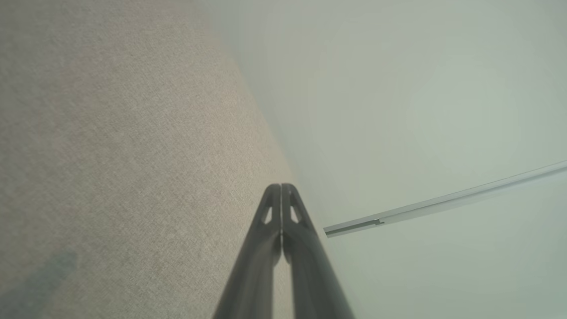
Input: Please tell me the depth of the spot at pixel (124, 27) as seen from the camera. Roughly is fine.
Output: 22 cm, roughly.
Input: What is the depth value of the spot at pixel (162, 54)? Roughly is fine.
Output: 25 cm, roughly.
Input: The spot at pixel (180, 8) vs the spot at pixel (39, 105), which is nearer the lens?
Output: It's the spot at pixel (39, 105).
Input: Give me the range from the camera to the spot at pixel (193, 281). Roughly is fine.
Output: It's about 20 cm away.
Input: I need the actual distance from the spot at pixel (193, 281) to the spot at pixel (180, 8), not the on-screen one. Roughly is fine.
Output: ~33 cm
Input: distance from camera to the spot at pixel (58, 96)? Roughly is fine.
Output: It's 15 cm away.
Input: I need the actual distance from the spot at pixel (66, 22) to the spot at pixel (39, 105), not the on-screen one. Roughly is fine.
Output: Just about 7 cm.
